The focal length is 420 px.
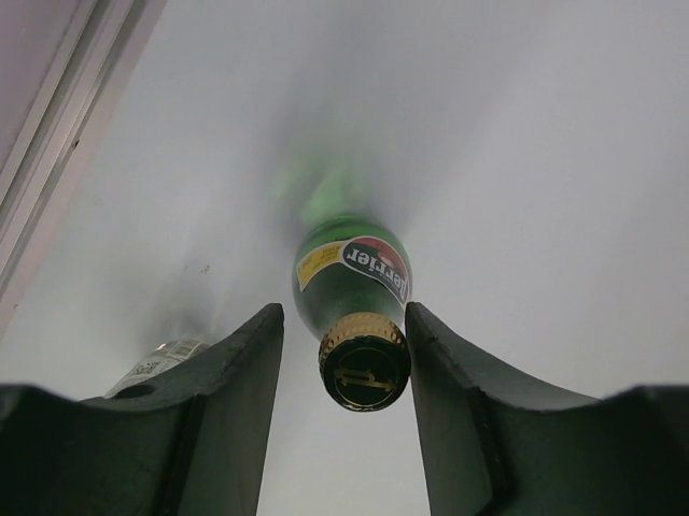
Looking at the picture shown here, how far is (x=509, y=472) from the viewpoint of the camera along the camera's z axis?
6.0 cm

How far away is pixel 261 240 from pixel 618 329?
0.278 meters

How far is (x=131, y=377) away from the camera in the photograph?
247 mm

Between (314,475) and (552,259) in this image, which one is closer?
(552,259)

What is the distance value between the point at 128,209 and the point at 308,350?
16.3cm

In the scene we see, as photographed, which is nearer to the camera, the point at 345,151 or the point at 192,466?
the point at 192,466

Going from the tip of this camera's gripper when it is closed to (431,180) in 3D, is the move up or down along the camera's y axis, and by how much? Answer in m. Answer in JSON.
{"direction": "up", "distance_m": 0.074}

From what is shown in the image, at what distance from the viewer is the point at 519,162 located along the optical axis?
29.2 cm

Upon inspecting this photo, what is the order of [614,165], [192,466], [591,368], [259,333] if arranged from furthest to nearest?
[591,368]
[614,165]
[259,333]
[192,466]

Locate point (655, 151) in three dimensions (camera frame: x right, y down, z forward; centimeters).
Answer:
(21.6, -7.8, 29.3)

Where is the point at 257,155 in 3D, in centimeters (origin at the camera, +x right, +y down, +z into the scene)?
(-6.1, -7.2, 28.5)

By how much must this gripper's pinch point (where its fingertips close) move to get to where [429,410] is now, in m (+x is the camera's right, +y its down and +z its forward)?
(0.023, 0.021, -0.041)

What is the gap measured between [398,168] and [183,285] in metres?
0.174

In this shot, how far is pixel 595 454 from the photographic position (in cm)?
4.1

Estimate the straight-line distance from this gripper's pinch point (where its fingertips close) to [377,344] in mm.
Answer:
28

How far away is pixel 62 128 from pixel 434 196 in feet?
0.851

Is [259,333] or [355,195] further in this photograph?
[355,195]

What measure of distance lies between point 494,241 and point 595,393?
0.502 ft

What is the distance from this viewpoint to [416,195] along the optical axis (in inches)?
11.58

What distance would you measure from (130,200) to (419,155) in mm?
202

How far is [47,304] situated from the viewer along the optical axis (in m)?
0.303

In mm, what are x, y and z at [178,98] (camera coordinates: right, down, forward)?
(-112, -108, 276)

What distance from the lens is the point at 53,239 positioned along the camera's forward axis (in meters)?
0.294

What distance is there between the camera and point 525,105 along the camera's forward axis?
0.284m

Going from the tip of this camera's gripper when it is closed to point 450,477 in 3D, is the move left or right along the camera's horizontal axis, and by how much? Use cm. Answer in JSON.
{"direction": "right", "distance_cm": 2.3}

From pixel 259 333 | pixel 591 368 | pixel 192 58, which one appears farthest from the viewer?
pixel 591 368

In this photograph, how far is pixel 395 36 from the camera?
0.272 meters
